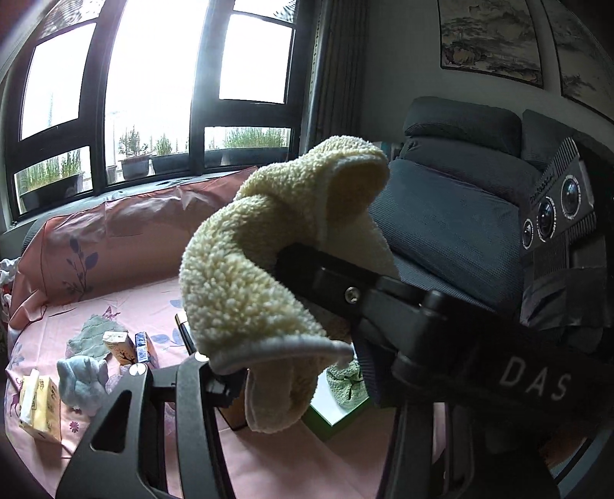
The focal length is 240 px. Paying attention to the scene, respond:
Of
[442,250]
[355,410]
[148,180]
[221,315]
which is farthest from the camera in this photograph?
[148,180]

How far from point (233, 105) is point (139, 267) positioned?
1026mm

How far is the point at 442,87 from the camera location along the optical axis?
82.8 cm

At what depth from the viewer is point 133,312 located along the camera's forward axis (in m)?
0.40

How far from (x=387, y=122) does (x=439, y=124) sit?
43.6cm

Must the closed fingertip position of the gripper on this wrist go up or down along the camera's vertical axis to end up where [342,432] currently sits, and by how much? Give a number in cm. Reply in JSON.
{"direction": "down", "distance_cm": 20.8}

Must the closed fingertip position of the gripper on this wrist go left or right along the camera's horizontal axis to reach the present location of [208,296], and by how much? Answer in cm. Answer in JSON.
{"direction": "left", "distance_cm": 3.3}

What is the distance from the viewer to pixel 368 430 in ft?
0.81

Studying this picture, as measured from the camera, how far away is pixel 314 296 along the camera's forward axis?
0.08 meters

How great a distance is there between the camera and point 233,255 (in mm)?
82

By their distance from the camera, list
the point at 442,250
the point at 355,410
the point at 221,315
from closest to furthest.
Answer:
the point at 221,315
the point at 355,410
the point at 442,250

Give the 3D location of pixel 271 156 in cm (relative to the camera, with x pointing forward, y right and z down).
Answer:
(144.1, -23.6, -62.4)

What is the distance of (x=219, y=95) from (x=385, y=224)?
1081mm

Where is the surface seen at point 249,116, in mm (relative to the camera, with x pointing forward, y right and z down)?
(1171, -335, -781)

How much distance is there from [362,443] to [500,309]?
23.63 inches

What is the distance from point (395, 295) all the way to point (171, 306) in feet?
1.66

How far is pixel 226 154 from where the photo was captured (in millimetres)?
1250

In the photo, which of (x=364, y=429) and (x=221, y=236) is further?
(x=364, y=429)

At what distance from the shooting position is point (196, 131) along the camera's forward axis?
1035mm

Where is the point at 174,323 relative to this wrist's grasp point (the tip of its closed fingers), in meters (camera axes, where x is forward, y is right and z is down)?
(0.269, -0.264, 0.107)

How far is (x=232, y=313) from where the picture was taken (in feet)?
0.23

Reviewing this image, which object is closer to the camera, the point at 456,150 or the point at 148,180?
the point at 456,150

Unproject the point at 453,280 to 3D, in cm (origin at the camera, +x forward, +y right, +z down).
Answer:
(63.6, 46.0, 8.9)

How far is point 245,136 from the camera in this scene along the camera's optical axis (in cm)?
127.6

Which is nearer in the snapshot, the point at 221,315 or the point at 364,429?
the point at 221,315

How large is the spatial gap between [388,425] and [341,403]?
0.262 feet

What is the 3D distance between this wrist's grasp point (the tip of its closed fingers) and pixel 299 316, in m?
0.06
